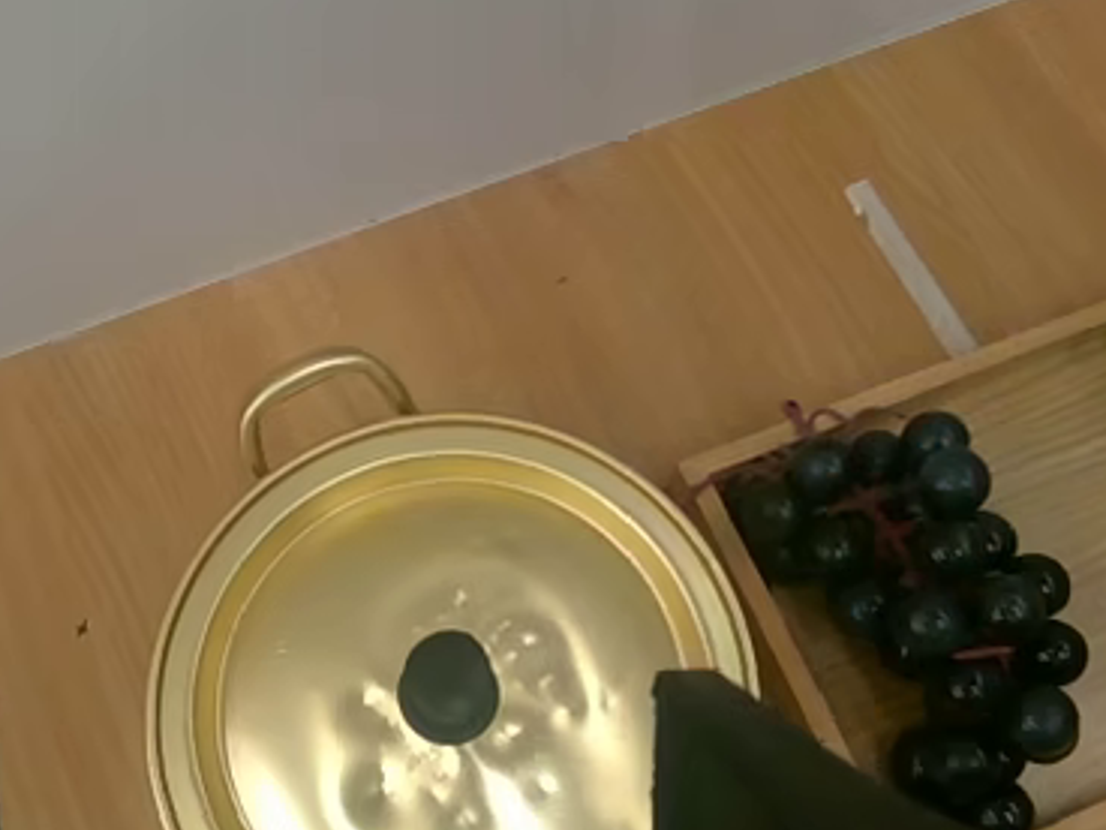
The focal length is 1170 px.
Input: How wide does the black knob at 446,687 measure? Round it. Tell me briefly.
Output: Somewhere near 3 centimeters.
